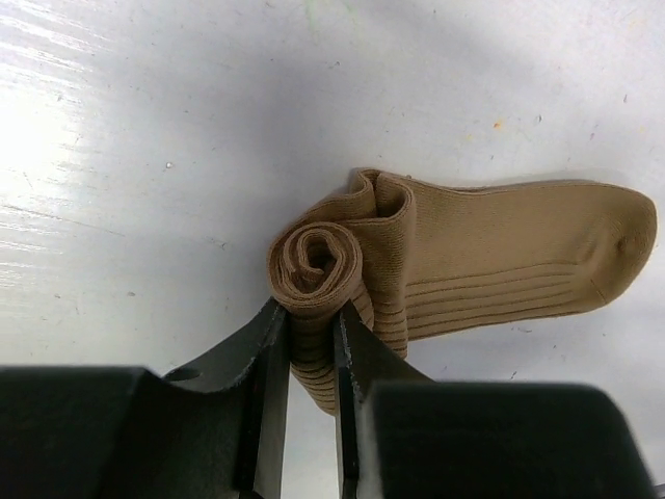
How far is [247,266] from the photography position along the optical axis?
15.4 centimetres

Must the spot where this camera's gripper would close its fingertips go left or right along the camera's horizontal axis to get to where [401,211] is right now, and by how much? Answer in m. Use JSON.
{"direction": "right", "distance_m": 0.032}

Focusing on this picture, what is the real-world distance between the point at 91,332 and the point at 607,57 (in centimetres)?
23.0

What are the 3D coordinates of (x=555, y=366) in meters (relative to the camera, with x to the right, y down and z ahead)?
(0.152, 0.078, 0.274)

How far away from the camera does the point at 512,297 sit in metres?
0.209

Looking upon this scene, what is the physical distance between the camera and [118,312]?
5.65 inches

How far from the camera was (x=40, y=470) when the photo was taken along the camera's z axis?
0.097 feet

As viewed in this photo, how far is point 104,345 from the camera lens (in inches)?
5.81

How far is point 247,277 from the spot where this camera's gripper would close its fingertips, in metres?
0.028

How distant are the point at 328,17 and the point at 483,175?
9.2 cm

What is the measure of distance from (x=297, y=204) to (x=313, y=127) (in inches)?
1.10

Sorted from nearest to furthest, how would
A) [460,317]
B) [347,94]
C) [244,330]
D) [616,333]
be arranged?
[244,330], [347,94], [460,317], [616,333]

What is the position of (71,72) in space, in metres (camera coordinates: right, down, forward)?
(-0.069, -0.048, 0.107)

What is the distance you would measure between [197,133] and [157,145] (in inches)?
0.49

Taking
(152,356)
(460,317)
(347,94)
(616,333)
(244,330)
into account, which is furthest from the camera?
(616,333)

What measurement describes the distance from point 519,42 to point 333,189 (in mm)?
89

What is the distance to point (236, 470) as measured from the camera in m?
0.063

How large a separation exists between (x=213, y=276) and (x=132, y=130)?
0.186 feet

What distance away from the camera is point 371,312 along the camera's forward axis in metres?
0.167

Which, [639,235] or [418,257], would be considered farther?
[639,235]

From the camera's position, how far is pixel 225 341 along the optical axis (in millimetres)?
95

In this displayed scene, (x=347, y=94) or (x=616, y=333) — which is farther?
(x=616, y=333)

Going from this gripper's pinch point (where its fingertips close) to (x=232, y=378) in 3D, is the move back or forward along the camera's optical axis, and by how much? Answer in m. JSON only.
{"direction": "back", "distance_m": 0.078}

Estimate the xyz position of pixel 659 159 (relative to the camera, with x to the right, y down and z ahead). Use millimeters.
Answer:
(172, -49, 211)

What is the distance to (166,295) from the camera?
147 millimetres

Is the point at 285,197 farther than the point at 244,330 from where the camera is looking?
Yes

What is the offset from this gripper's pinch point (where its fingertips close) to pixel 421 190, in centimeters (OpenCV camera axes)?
(4.1, -4.2, 1.1)
